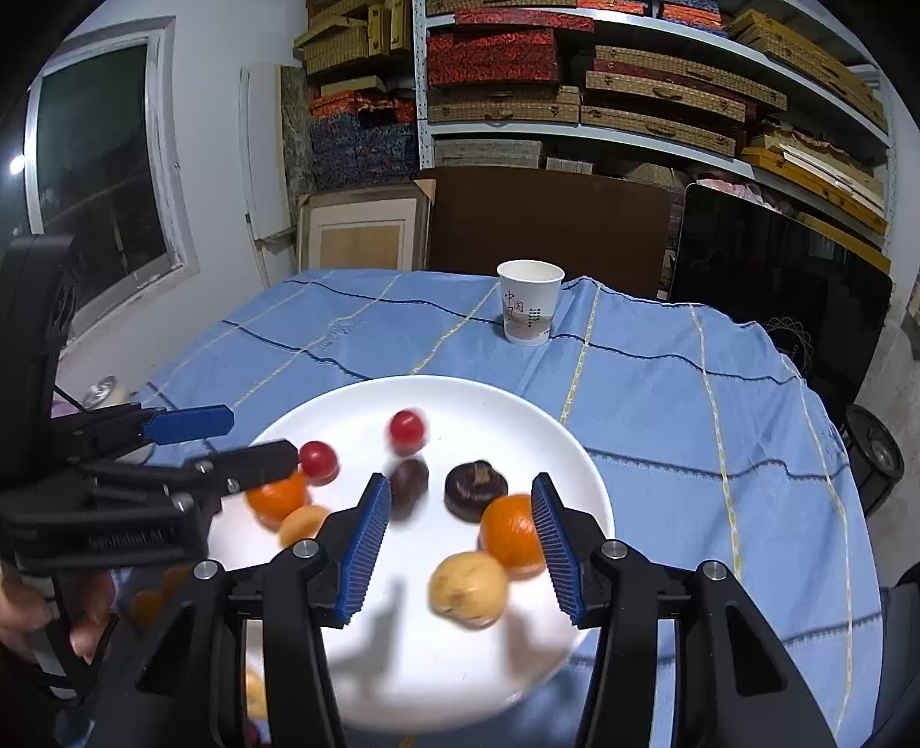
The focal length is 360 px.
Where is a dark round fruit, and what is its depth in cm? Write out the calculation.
Location: (474, 484)
Endpoints: (449, 510), (493, 468)
Apparent span = √((493 − 449)² + (510 − 468)²) = 61 px
Actual span ≈ 3.9 cm
Depth = focal length × actual span / apparent span = 360 × 3.9 / 61 = 23.0 cm
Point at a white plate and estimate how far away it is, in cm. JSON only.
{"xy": [407, 668], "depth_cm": 14.4}
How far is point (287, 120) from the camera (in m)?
1.061
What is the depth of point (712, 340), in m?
0.388
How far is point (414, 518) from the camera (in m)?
0.224
